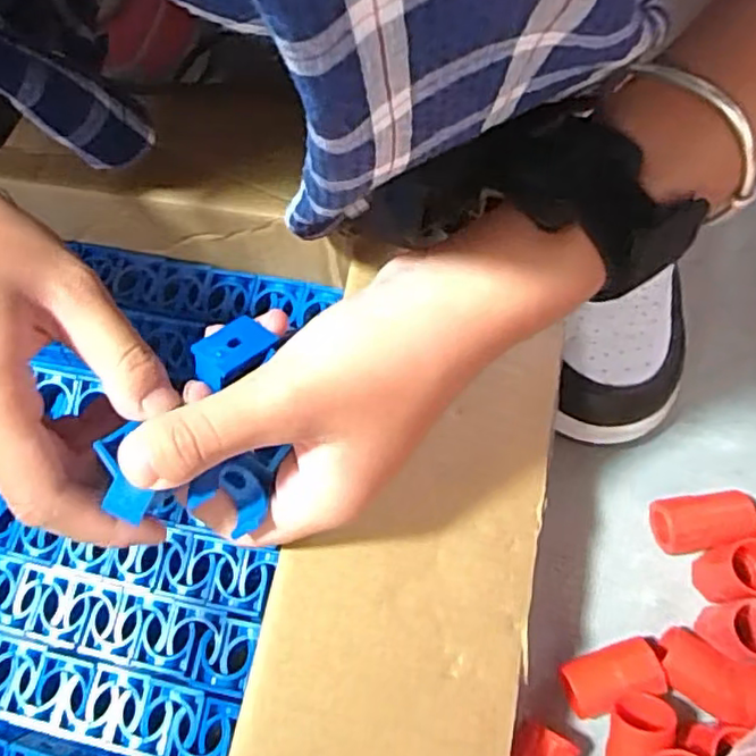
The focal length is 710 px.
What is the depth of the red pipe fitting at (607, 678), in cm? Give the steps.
Edge pixels: (565, 693), (660, 661)
True size ≈ 4.3 cm
Apparent size = √((660 − 565)² + (693 − 661)²) = 100 px
Depth = focal length × true size ÷ apparent size = 710 × 4.3 ÷ 100 = 30.5 cm
